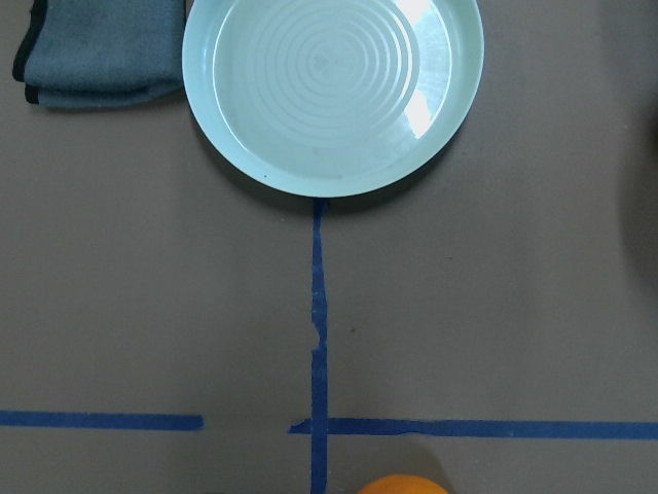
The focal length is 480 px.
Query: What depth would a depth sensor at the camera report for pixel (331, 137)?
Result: 30.5 cm.
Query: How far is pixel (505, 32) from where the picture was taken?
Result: 30.6 cm.
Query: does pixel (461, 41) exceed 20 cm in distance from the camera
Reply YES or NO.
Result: YES.
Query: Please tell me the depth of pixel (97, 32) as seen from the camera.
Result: 31.5 cm.
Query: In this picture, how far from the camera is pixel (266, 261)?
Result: 30.2 cm.
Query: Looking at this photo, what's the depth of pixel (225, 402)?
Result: 29.5 cm.
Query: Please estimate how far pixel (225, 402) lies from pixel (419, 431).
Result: 12.0 cm.
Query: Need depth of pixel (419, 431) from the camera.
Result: 28.5 cm.
